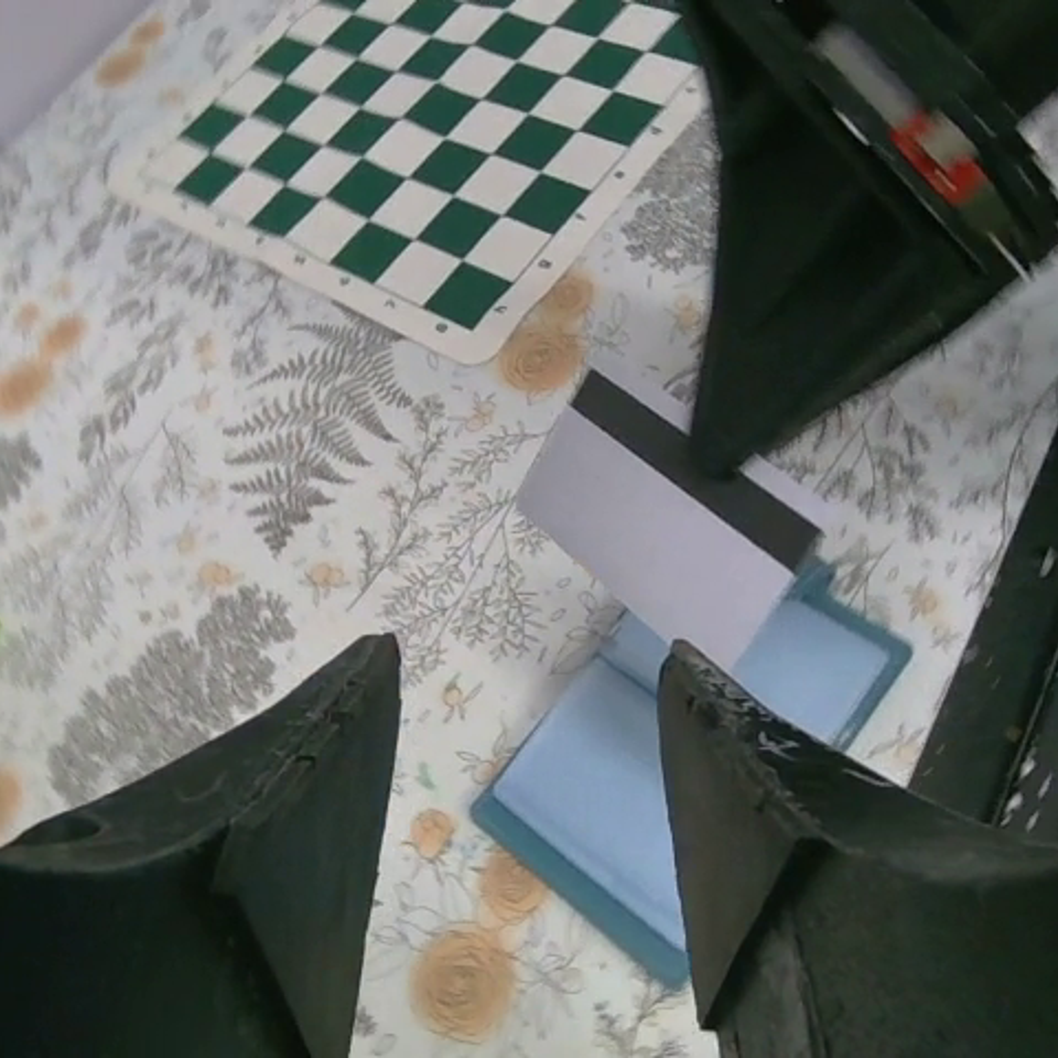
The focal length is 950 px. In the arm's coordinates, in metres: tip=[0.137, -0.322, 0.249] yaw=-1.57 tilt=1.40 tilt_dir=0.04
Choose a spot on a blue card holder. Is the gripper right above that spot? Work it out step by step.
Blue card holder: at (576, 814)
Going straight down, the gripper lands at: (675, 905)
Error right in the image ≈ -0.034 m
Error up in the image ≈ 0.032 m
Image right, in the arm's axes = (cos(yaw), sin(yaw)) = (cos(-1.57), sin(-1.57)) = (0.001, -1.000)
Image up, in the arm's axes = (-sin(yaw), cos(yaw)) = (1.000, 0.001)
Move = error right × image right + error up × image up = -0.034 × (0.001, -1.000) + 0.032 × (1.000, 0.001) = (0.032, 0.034) m
New position = tip + move = (0.137, -0.322) + (0.032, 0.034) = (0.169, -0.288) m
Length of the move = √(0.032² + 0.034²) = 0.047 m
Lined up (within 0.02 m)? 0.047 ≥ 0.02, so no
